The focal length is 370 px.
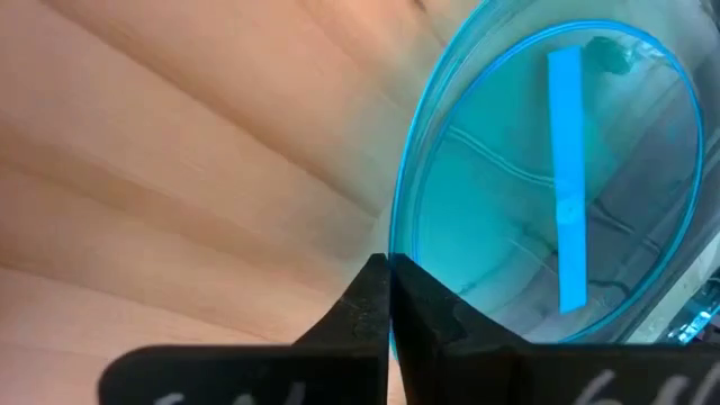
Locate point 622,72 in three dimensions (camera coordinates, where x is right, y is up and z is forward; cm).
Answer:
(10.4, 5.2, 14.2)

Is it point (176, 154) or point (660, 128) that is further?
point (660, 128)

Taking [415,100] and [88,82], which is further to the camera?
[415,100]

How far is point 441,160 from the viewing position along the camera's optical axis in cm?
12.2

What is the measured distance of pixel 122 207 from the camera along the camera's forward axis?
84 mm

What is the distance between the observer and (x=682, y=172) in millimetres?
179

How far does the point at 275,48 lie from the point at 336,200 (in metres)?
0.045

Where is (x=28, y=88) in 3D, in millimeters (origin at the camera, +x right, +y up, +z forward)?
(-62, 22, 69)

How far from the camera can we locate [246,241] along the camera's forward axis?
0.333 ft

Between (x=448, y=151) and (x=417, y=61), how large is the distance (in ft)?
0.105

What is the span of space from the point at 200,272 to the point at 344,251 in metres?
0.043

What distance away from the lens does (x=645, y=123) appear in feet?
0.520

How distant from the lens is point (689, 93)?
0.162m

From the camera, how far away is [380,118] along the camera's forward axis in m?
0.105

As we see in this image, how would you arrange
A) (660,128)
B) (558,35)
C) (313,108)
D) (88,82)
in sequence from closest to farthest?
(88,82)
(313,108)
(558,35)
(660,128)

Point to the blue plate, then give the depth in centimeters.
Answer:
[552,192], 15.1 centimeters

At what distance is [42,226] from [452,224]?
117mm

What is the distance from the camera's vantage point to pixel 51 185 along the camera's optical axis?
76mm
